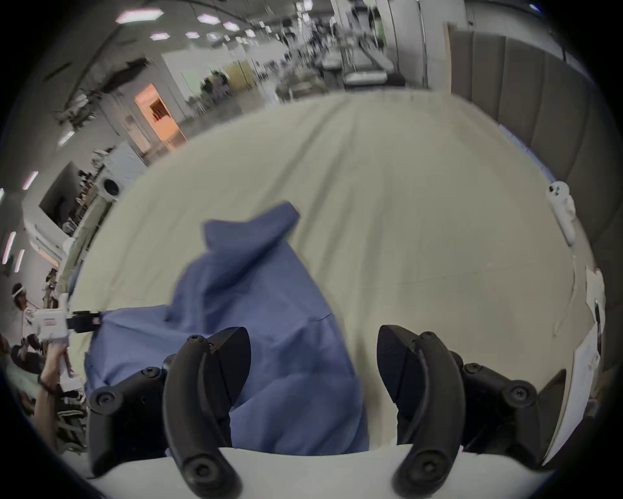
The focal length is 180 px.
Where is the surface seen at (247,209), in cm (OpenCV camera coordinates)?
(-9.4, -5.9, 25.8)

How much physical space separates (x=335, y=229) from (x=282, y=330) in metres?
0.121

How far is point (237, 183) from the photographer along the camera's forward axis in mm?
307

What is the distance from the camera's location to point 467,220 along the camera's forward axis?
169mm

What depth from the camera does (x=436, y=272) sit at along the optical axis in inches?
5.98

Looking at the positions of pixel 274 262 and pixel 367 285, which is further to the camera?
pixel 274 262

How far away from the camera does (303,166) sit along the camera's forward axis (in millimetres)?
287

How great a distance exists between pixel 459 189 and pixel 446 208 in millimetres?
51

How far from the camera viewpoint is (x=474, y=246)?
0.499 feet

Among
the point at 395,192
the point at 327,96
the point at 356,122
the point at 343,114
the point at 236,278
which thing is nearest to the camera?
the point at 236,278

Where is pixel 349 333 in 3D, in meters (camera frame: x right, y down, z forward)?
(0.033, 0.072, 0.145)

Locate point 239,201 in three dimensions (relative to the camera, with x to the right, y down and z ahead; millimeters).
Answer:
(-115, -77, 275)

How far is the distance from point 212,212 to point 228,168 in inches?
5.49

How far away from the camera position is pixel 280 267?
18.6 cm

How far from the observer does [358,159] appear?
26.6cm

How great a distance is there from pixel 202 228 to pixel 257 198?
10.4cm

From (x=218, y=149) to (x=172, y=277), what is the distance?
41.3cm

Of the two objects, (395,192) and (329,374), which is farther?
(395,192)

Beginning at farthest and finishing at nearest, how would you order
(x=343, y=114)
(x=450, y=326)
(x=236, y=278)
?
(x=343, y=114) → (x=236, y=278) → (x=450, y=326)

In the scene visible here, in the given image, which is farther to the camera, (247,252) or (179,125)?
(179,125)

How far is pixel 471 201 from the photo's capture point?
7.09 inches

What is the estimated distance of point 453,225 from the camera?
17.1 cm

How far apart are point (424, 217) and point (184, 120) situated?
7.951m
